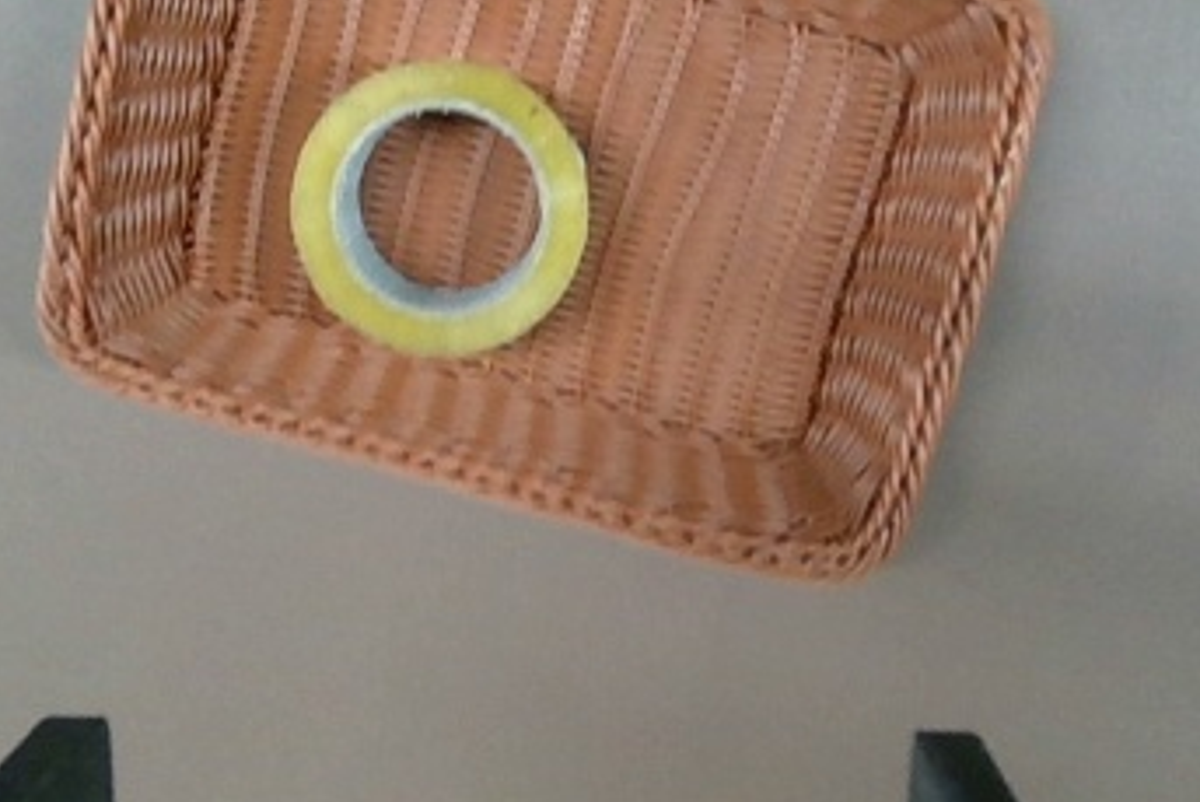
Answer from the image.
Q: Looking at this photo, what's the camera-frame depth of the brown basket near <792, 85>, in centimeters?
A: That's 55.3 centimeters.
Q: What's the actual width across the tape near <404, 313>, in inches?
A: Best guess: 4.4 inches.
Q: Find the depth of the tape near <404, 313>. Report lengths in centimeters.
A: Depth: 51.9 centimeters.
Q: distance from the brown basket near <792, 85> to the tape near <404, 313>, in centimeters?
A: Around 18.2 centimeters.
